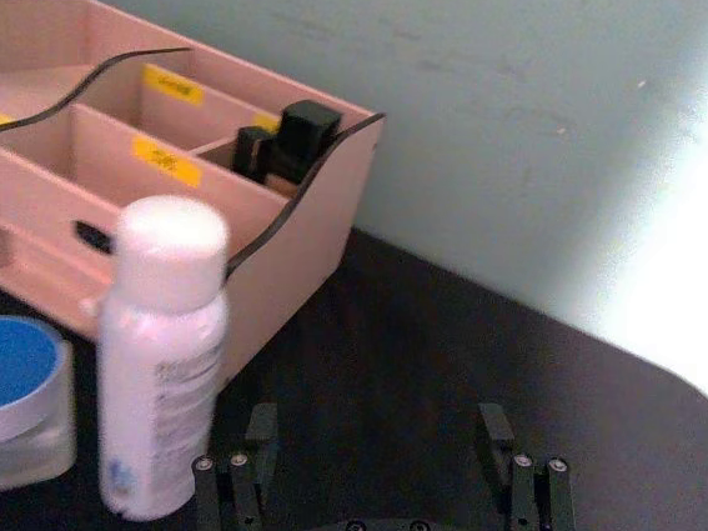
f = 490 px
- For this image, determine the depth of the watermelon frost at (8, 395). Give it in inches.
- 7.5in
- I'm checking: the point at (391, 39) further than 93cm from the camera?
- No
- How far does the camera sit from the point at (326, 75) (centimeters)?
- 45.1cm
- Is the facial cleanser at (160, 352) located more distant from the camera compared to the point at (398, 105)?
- No
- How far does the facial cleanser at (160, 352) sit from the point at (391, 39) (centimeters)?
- 35.0cm
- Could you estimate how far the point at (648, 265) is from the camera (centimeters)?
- 42.0cm
